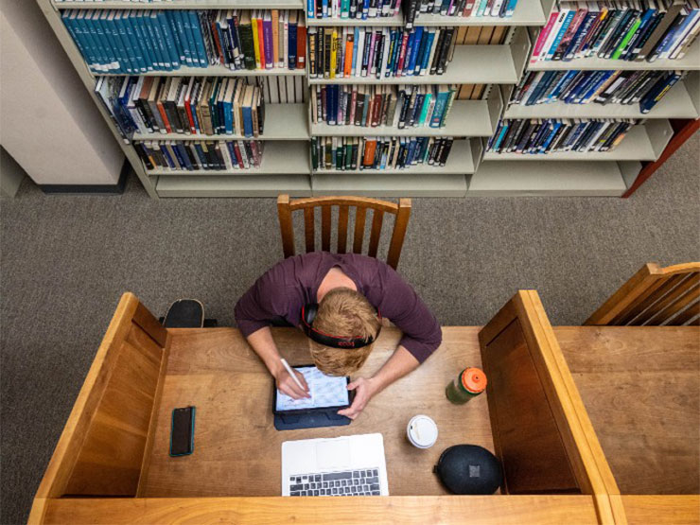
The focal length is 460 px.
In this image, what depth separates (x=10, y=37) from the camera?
5.51 ft

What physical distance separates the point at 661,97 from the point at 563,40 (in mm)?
660

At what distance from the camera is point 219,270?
2.31 meters

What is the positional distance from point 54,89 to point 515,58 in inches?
75.5

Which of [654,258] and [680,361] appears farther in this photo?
[654,258]

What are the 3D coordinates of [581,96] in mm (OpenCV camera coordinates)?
(1045, -753, 2070)

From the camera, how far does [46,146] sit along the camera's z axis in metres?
2.20

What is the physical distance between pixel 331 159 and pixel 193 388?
4.52ft

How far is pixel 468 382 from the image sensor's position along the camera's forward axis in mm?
1118

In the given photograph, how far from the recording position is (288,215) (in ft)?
4.66

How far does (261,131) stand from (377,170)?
24.3 inches

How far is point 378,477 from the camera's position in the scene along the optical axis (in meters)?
1.14

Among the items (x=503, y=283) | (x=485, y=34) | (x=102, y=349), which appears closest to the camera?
(x=102, y=349)

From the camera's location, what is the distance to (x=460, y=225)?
2479 mm

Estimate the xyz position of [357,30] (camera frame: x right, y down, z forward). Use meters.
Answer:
(0.03, -0.86, 1.71)

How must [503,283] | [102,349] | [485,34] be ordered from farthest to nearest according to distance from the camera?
[503,283] → [485,34] → [102,349]

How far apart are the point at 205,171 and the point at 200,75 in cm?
60

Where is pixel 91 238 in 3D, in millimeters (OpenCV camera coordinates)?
(-1340, -123, 2373)

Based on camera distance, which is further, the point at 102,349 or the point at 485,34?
the point at 485,34

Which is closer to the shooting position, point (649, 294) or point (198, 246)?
point (649, 294)

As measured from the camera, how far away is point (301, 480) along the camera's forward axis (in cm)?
114

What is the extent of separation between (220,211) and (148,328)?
1391 millimetres

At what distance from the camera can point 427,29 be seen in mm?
1707
